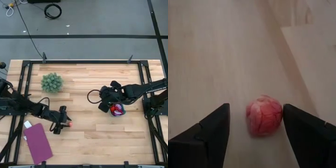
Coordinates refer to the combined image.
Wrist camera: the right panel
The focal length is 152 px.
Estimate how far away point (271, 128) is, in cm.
10.1
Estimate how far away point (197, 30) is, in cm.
16.8
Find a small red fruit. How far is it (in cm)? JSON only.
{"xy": [264, 114], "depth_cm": 10.1}
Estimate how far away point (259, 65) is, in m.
0.145
